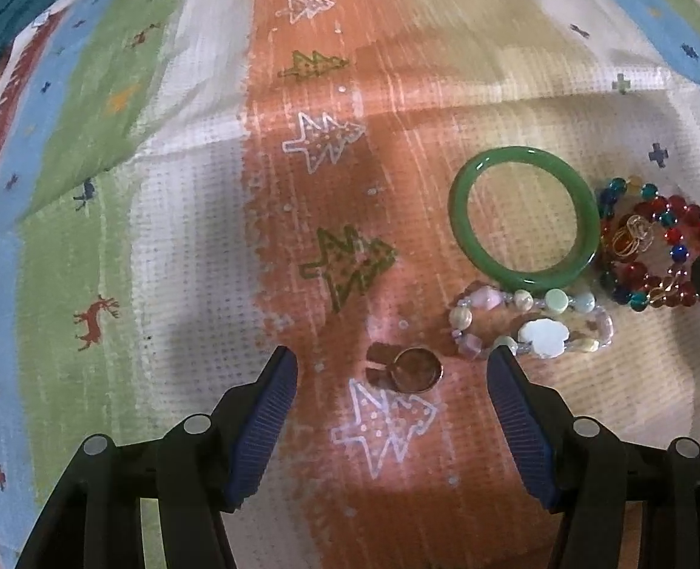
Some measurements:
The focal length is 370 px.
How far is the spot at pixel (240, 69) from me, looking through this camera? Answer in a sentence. In this image, the depth of the spot at pixel (240, 69) is roughly 0.198 m.
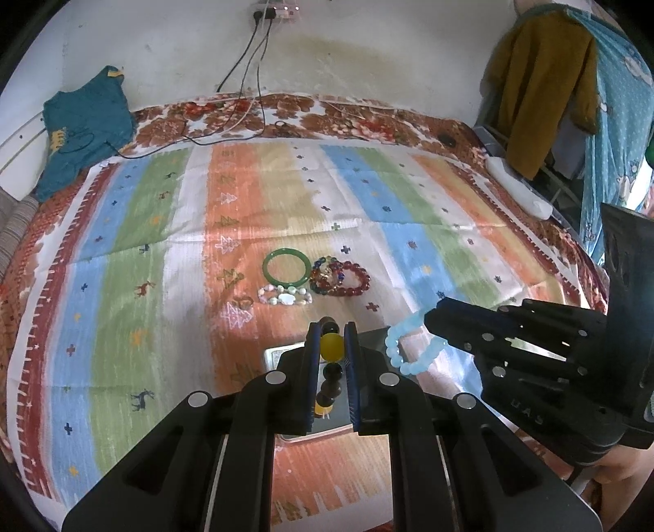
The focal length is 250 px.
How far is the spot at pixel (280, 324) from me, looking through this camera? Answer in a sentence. In this image, the depth of the spot at pixel (280, 324) is roughly 0.313 m.
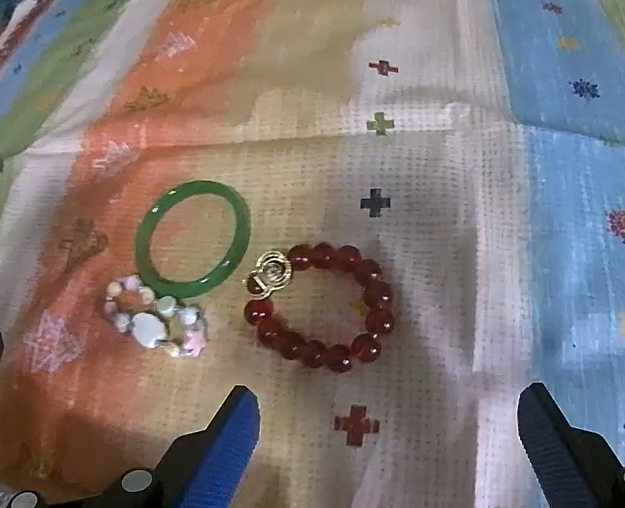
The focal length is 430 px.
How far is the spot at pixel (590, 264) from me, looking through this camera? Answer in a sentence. In this image, the depth of the spot at pixel (590, 264) is roughly 0.189 m.
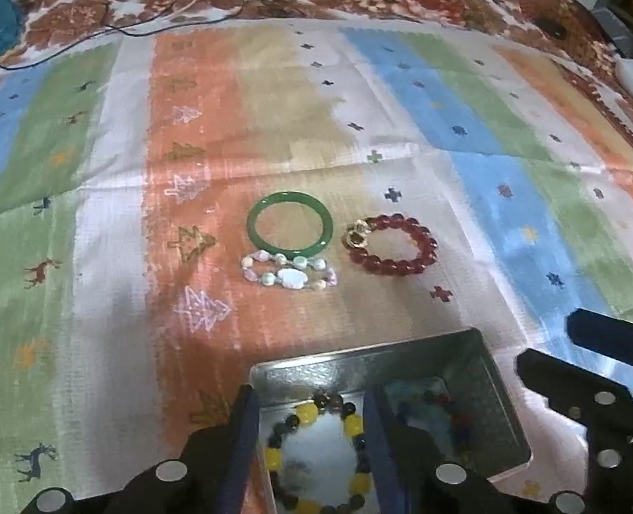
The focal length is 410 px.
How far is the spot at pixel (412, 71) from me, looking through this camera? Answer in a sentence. In this image, the depth of the spot at pixel (412, 71) is roughly 0.573 m.
